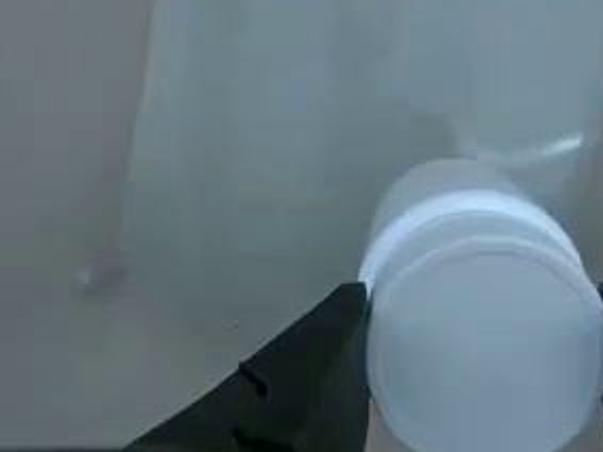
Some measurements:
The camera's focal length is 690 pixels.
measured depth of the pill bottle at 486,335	93 mm
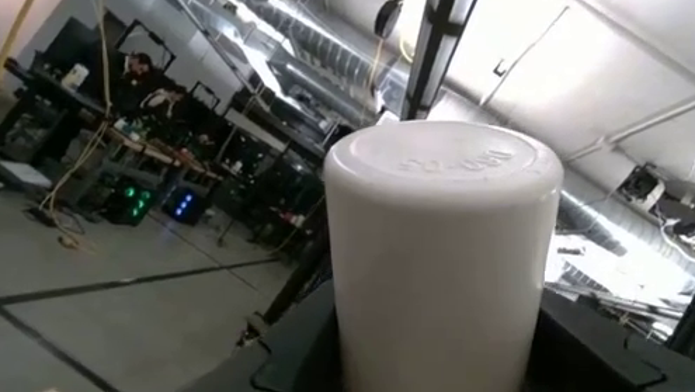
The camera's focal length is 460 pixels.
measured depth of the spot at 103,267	3540 mm
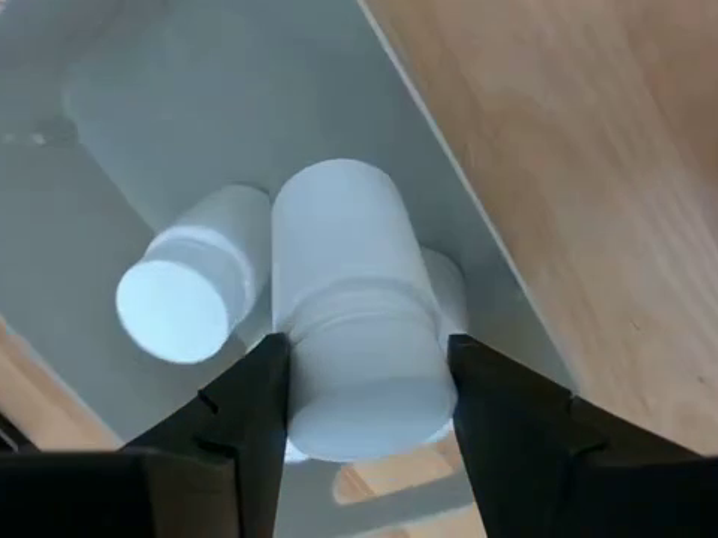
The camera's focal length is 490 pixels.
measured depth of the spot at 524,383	80 mm
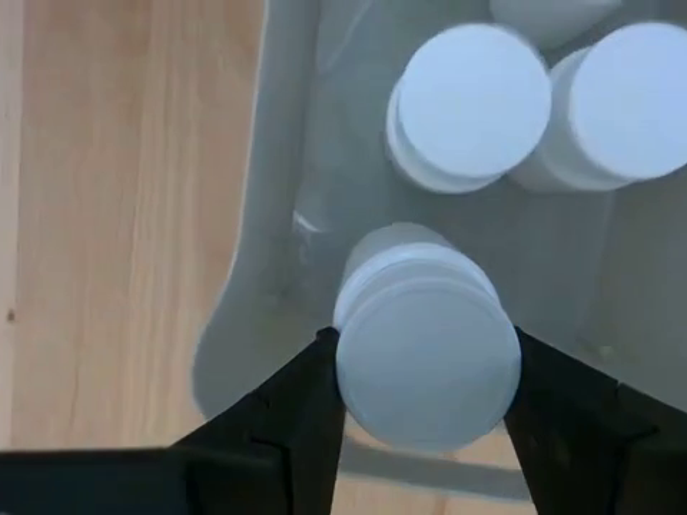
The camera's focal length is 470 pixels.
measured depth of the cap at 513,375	81 mm
